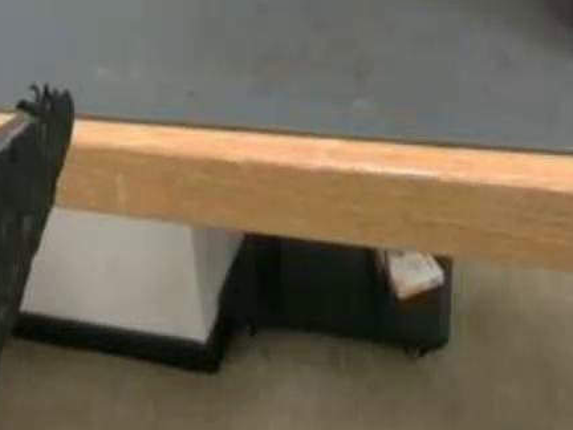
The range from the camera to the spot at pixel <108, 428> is 1.229 m.
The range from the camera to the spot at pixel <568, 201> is 0.212 m.
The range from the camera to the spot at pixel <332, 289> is 1.300 m.
